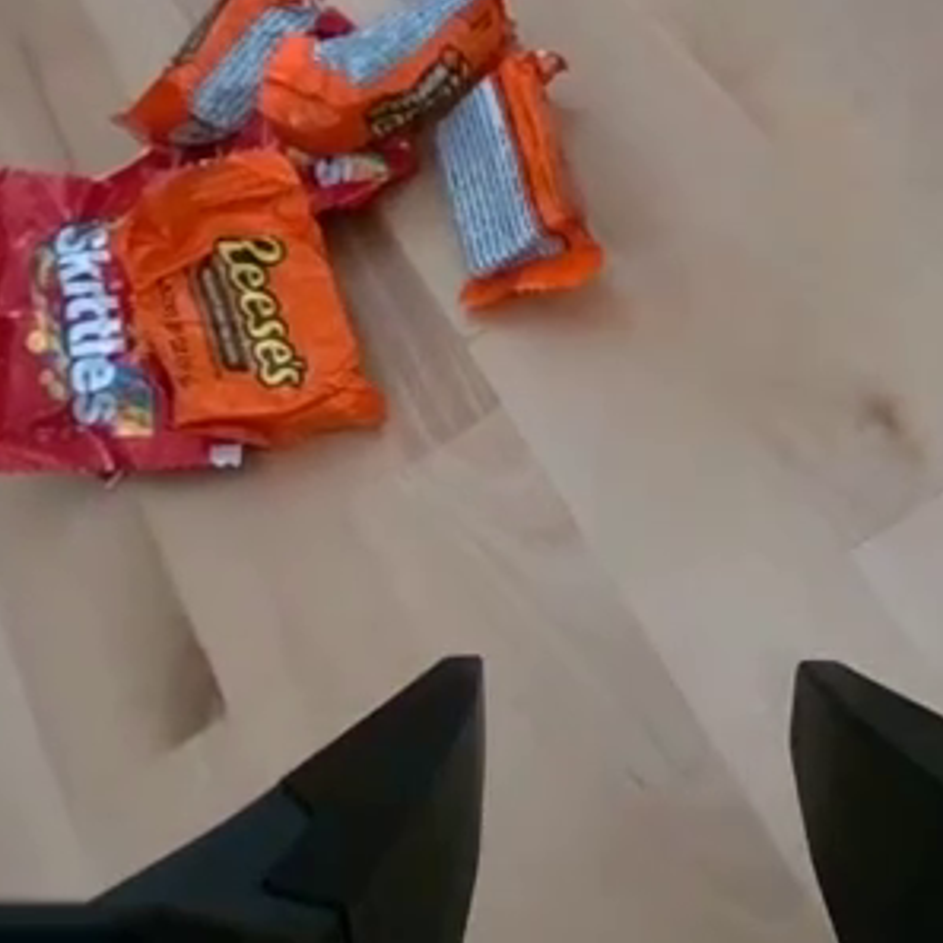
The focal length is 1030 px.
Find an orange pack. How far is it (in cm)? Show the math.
Pixel: (249, 338)
Edges: (188, 168), (288, 442)
Apparent size = √((288 - 188)² + (442 - 168)²) = 292 px
Actual size ≈ 7.2 cm
Distance from the camera = focal length · actual size / apparent size = 1030 · 7.2 / 292 = 25.4 cm
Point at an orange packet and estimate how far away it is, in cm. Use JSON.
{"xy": [519, 211], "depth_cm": 24.8}
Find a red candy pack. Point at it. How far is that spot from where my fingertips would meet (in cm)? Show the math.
Where the fingertips would meet: at (652, 688), depth ≈ 10.9 cm
Red candy pack: at (58, 379), depth ≈ 25.5 cm
Ahead = object depth - fingertip depth = 25.5 - 10.9 = 14.6 cm
Right of the fingertips ≈ -13.4 cm
Down from the fingertips ≈ -5.2 cm
Distance = √(ahead² + right² + down²) = √(14.6² + (-13.4)² + (-5.2)²) = 20.5 cm
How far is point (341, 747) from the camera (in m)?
0.080
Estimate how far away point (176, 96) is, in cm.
27.0
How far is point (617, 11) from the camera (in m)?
0.281
